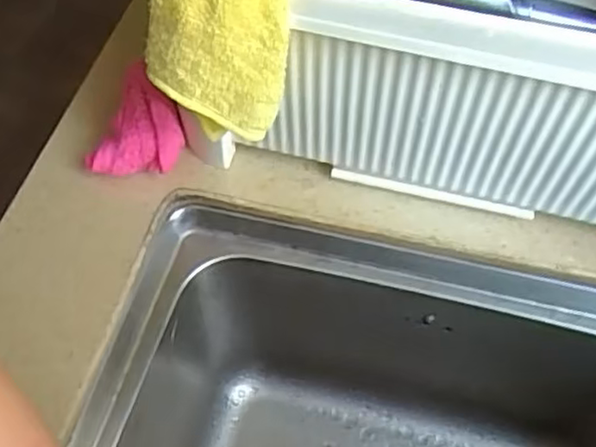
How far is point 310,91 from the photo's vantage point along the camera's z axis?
0.430 m

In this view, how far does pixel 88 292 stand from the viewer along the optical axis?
48.3cm

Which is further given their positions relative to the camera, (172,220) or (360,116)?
(172,220)

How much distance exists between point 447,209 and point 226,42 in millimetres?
217

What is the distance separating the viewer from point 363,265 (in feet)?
1.697

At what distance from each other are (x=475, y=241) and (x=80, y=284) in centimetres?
28.5

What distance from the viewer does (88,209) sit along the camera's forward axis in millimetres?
510

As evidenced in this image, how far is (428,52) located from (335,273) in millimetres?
213

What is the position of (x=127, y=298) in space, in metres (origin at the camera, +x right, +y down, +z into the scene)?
(-0.123, 0.053, 0.488)

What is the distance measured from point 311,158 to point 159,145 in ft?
0.368

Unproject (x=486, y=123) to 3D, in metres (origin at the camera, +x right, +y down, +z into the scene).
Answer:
(0.113, -0.060, 0.408)

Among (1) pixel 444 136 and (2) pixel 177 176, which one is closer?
(1) pixel 444 136

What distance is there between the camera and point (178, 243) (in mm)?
510

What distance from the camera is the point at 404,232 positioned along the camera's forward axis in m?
0.497

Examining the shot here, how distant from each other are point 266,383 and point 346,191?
239 millimetres

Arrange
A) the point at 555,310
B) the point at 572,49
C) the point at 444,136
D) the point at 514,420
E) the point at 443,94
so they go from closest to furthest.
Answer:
the point at 572,49 → the point at 443,94 → the point at 444,136 → the point at 555,310 → the point at 514,420

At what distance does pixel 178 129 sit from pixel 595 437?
446mm

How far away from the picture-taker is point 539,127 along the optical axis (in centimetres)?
39.7

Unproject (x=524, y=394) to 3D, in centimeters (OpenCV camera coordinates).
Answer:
(19.8, 14.9, 60.6)

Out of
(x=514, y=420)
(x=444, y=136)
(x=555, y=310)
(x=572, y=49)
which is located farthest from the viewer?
(x=514, y=420)

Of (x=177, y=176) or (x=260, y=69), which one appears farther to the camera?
(x=177, y=176)

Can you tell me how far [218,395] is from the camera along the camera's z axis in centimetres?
64.0

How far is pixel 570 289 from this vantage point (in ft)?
1.609
